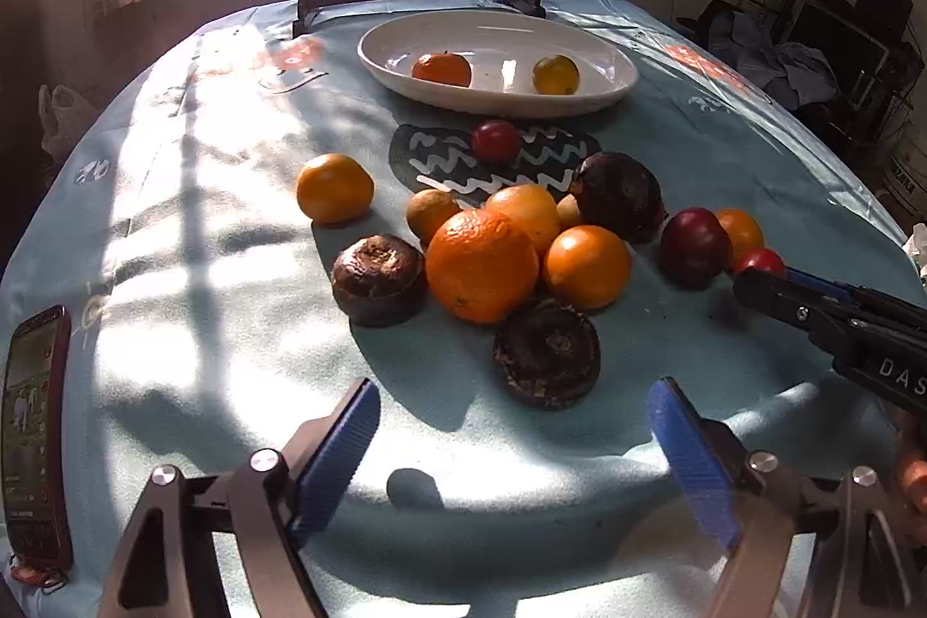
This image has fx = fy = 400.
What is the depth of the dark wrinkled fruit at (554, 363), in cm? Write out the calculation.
Physical size ≈ 4.1 cm
Opposite edges: (522, 309), (577, 401)
Apparent size = √((577 − 522)² + (401 − 309)²) = 107 px
Depth = focal length × physical size / apparent size = 400 × 4.1 / 107 = 15.3 cm
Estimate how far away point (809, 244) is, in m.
0.243
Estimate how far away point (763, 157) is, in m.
0.308
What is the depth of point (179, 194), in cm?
19.2
